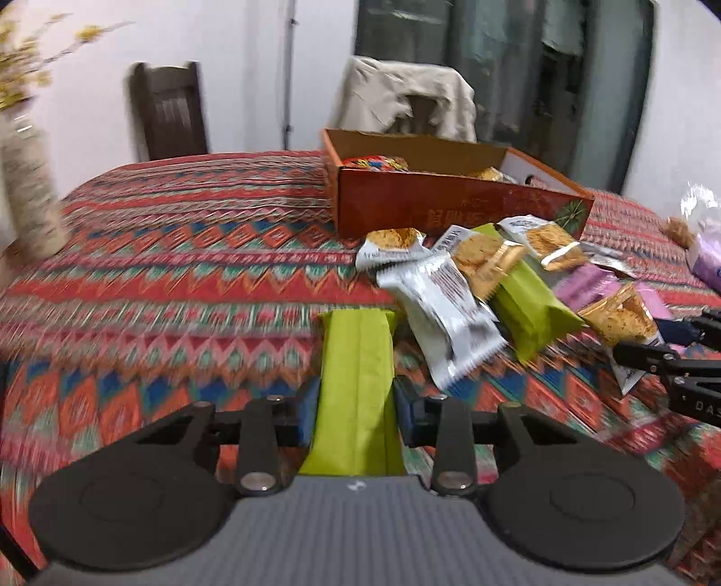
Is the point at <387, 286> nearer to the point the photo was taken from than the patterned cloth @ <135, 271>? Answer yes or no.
Yes
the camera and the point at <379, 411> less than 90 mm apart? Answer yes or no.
No
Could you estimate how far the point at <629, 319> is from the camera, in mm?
Looks like 184 mm.
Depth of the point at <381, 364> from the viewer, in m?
Roughly 0.148 m.
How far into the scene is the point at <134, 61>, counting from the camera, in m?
About 0.499 m.
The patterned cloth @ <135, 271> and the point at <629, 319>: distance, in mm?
Around 403 mm, point to point.
